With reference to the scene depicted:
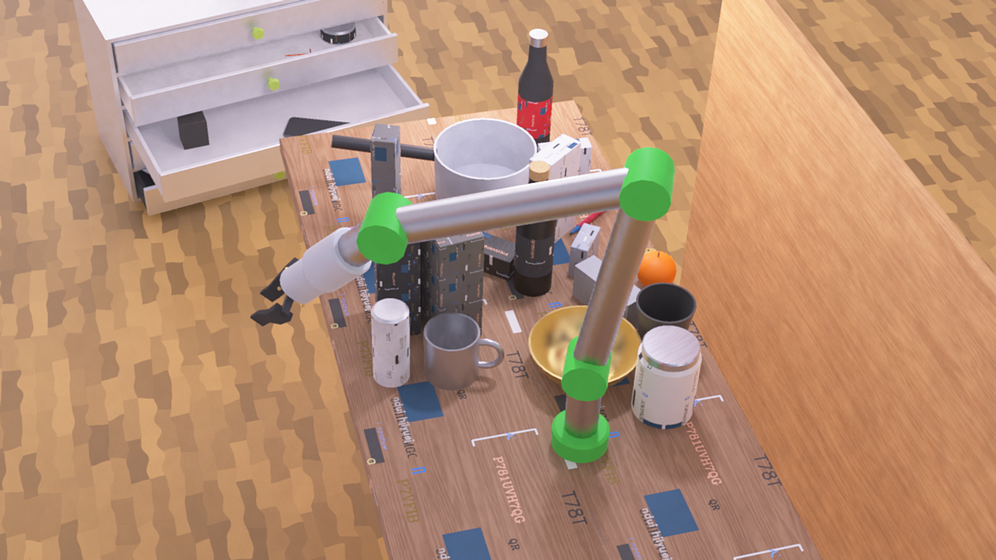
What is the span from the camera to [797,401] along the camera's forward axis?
2571 millimetres

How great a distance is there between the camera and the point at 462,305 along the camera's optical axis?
212.9 centimetres

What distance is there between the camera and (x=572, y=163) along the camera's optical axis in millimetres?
2284

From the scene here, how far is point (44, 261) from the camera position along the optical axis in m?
3.264

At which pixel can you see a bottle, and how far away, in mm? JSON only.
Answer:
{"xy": [535, 246], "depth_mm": 2190}

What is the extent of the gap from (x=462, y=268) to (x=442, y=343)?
128 mm

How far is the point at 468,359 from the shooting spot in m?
2.071

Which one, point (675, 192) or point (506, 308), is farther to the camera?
point (675, 192)

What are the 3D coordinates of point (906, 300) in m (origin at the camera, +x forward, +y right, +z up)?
(2.133, 0.601, -0.030)

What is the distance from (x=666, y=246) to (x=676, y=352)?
1402 mm

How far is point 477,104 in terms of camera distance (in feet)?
12.413

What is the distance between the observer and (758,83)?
8.300 ft

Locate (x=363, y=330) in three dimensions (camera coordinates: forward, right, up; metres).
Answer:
(2.188, -0.203, -0.077)

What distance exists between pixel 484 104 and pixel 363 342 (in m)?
1.715

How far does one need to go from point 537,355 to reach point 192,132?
142.7 cm

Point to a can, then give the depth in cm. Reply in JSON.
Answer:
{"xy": [390, 342], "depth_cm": 203.5}

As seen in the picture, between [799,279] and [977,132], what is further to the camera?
[977,132]

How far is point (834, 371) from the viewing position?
7.902 feet

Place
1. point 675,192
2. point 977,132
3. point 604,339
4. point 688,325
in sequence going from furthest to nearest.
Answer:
point 977,132 → point 675,192 → point 688,325 → point 604,339
